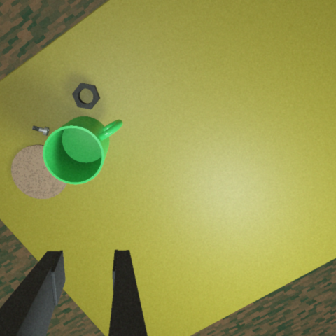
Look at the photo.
Distance of the nut at (78, 98) from the gripper fingertips? (in inches)
Around 15.3 inches to the nut at (78, 98).
The bolt at (41, 130) sits on which side of the fingers, left or right?
left
am I lined up on the mug at (78, 149) to within 2 inches
Nope.
What is the lateral distance, with direction, from the gripper tips to the coaster at (34, 174)? (in inches)
Close to 6.3 inches to the left.
How far forward must the end effector still travel before its fingertips draw even with the mug at (78, 149)? (in inches)
Roughly 15.5 inches ahead of the tips.
